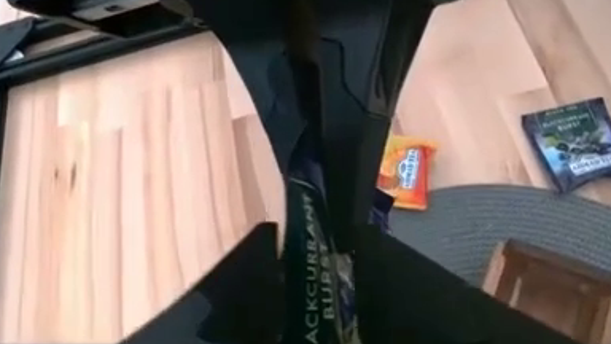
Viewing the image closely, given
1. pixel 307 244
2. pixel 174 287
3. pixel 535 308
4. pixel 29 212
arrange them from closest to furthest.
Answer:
1. pixel 307 244
2. pixel 535 308
3. pixel 174 287
4. pixel 29 212

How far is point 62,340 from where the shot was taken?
42.2 cm

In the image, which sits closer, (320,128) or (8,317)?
(320,128)

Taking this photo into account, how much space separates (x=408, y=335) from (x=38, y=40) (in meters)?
0.607

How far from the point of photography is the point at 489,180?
424mm

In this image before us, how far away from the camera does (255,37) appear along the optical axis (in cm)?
12.9

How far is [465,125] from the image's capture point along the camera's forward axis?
449 millimetres

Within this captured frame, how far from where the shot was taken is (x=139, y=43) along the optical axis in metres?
0.540

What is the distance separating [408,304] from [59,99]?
1.799 feet

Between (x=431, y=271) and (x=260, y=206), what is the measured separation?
37.0 cm

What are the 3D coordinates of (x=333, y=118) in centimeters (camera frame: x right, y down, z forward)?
(0.7, -1.3, 12.6)

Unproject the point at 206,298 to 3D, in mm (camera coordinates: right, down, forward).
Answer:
(-14, 17, 71)

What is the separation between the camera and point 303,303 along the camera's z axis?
0.365 feet

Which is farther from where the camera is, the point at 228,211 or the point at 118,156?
the point at 118,156

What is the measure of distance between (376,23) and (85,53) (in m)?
0.503

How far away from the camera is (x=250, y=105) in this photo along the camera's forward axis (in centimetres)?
49.2

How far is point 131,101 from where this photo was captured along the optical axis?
51.8 centimetres

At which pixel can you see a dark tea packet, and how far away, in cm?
[312,285], 11.4 cm
